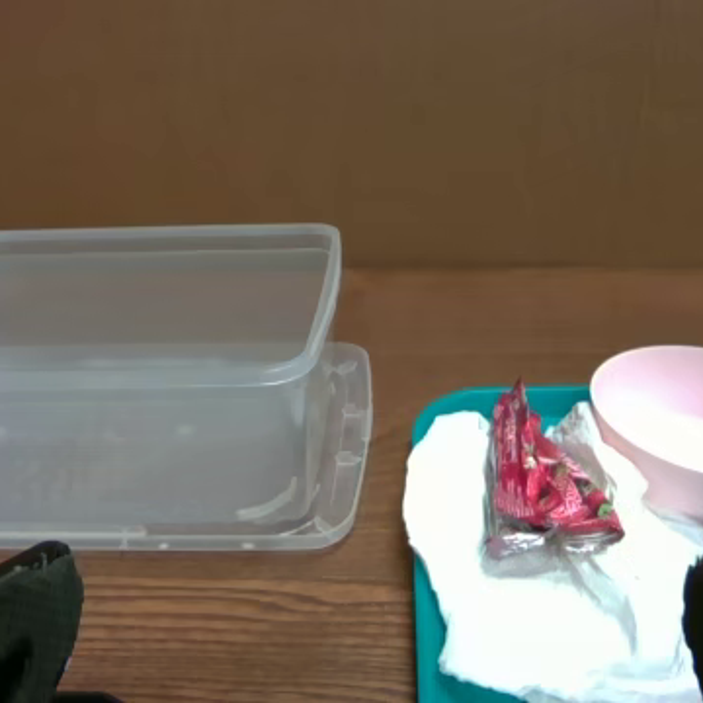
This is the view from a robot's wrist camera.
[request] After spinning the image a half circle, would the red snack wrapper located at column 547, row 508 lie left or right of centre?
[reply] left
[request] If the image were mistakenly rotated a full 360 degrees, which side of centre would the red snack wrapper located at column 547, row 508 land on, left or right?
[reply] right
